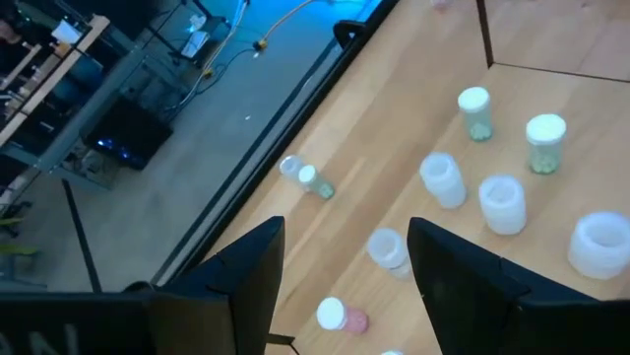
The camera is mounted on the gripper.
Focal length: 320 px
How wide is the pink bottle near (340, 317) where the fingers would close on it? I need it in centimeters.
2.1 centimeters
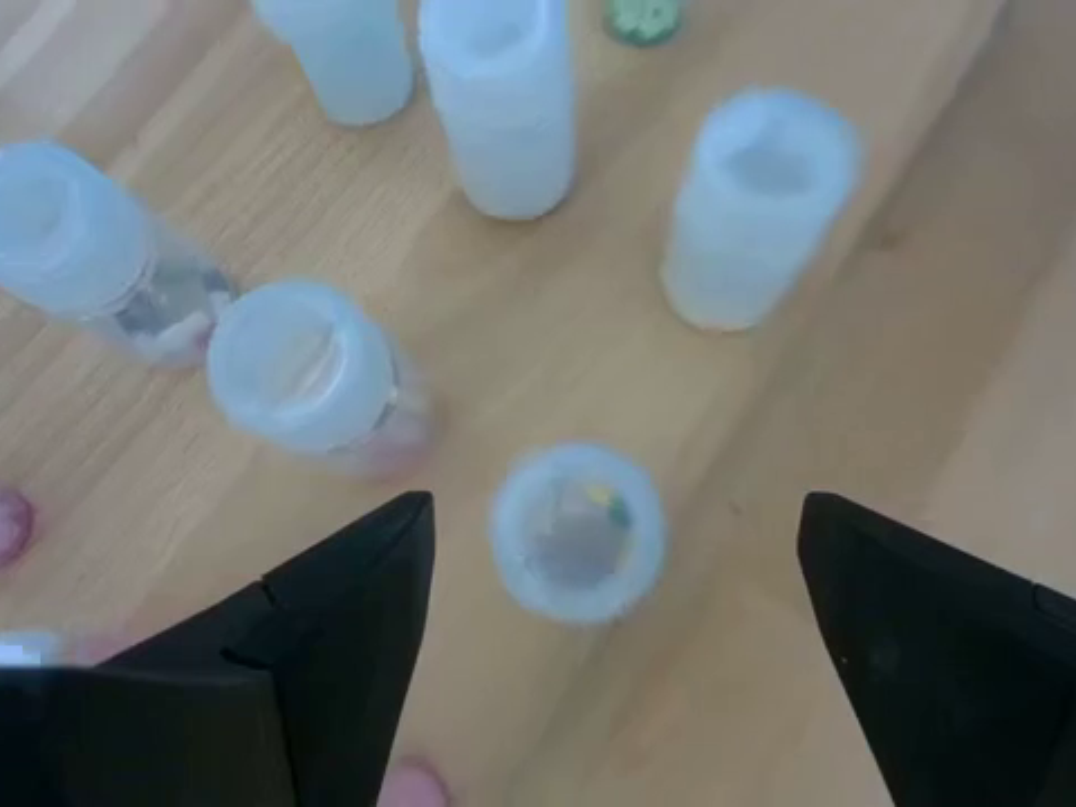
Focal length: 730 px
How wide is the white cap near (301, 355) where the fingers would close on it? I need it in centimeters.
3.5 centimeters
